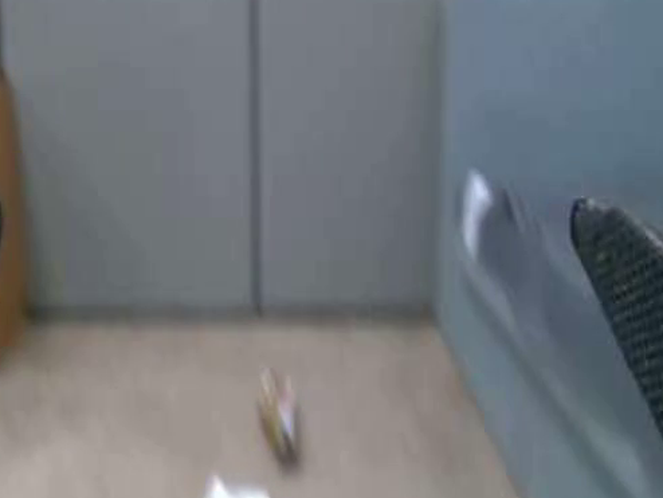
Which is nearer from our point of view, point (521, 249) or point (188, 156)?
point (521, 249)

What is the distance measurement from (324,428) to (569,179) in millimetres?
486

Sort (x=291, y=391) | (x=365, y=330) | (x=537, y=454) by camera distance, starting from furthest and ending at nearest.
(x=365, y=330) → (x=291, y=391) → (x=537, y=454)

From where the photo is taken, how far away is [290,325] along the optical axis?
4.399ft

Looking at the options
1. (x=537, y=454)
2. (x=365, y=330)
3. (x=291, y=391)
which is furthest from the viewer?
(x=365, y=330)

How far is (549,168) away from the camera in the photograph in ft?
3.883

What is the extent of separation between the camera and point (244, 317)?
4.484ft

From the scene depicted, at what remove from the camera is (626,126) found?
118.4cm

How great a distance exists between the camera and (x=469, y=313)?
3.714 ft

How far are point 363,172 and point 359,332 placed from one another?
0.777 ft

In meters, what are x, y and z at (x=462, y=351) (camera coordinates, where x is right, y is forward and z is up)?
(0.214, 1.176, -0.128)

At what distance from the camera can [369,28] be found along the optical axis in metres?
1.262

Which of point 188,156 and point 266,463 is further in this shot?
point 188,156

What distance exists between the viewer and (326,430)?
103.5 cm

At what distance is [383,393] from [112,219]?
60.5cm

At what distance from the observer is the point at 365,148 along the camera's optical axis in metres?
1.312

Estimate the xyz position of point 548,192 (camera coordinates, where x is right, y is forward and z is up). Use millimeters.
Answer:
(305, 1000, 63)

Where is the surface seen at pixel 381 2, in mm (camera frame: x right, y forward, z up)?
(90, 1255, 354)

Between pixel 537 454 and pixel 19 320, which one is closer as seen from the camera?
pixel 537 454

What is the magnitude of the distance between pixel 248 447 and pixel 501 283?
40.4 centimetres

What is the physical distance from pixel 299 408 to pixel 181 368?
24.3cm

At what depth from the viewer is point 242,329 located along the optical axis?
4.344 feet

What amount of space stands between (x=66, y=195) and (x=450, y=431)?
0.811 metres
